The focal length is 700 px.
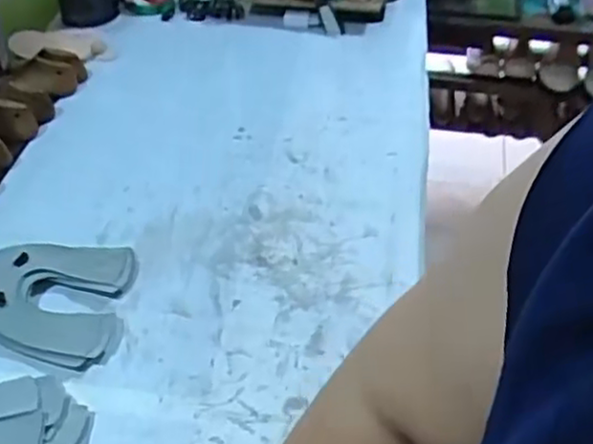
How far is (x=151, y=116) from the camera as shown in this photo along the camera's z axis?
3.502 feet

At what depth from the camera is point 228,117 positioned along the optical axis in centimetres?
102.7

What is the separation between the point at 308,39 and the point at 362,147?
0.308 metres

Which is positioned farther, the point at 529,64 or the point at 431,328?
the point at 529,64

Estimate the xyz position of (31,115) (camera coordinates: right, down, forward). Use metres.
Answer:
(-0.388, -0.156, 1.009)

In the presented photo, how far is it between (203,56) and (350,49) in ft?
0.826

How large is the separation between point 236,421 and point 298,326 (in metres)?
0.136

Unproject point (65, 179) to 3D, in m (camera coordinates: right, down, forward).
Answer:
(-0.323, -0.060, 0.966)

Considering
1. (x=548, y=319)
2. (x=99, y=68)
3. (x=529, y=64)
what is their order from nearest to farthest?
(x=548, y=319) < (x=99, y=68) < (x=529, y=64)

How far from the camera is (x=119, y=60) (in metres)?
1.197

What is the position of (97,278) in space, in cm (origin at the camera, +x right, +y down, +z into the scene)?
(-23.4, 6.6, 81.1)

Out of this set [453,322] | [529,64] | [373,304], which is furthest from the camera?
[529,64]

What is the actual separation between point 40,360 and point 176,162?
32.9 centimetres

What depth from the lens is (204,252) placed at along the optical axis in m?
0.839

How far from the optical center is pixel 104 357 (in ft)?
2.412

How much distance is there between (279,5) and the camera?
4.094ft

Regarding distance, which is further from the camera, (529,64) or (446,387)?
(529,64)

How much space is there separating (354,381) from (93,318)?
1.388 feet

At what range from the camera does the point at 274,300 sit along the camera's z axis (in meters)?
0.805

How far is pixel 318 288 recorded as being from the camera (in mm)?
817

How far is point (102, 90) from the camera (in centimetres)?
111.6

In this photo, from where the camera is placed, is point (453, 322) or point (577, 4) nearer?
point (453, 322)

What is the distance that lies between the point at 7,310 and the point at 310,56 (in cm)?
65.5
